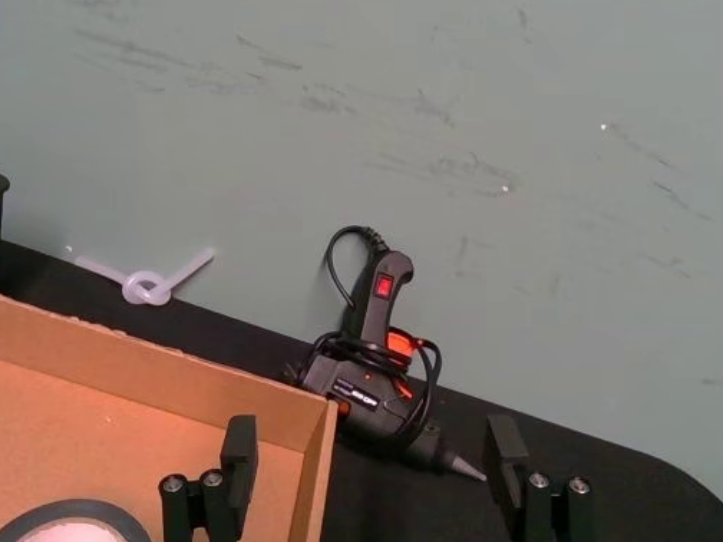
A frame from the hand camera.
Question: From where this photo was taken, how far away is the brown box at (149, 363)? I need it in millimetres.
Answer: 292 mm

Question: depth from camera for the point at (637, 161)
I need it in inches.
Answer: 12.6 in

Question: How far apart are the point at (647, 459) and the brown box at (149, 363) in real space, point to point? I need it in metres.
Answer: 0.343 m

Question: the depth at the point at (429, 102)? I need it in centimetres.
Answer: 31.8 cm

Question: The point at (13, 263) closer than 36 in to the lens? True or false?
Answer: True

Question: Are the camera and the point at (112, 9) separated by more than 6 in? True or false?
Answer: True

